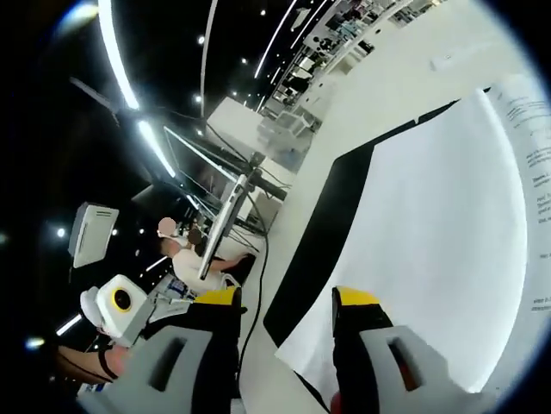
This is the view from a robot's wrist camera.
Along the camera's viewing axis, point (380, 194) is 0.17 meters out.
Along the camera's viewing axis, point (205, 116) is 3.91 meters out.
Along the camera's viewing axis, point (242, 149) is 4.22 meters out.
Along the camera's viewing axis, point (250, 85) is 4.09 meters out.
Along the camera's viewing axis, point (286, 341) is 0.18 meters out.
